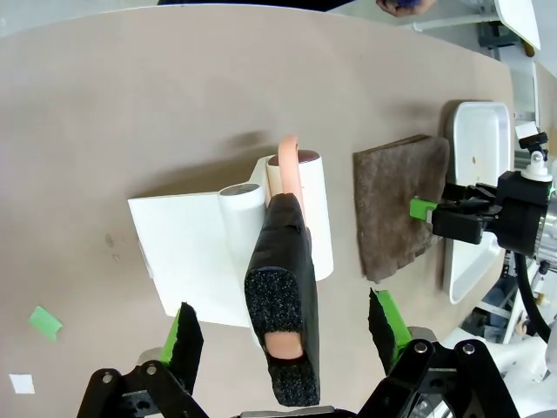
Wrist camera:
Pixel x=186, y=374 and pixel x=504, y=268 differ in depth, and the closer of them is pixel x=186, y=374.
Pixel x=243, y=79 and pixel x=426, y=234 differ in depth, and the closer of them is pixel x=243, y=79.
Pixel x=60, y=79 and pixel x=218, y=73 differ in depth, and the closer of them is pixel x=60, y=79.
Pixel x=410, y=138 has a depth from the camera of 379 mm.
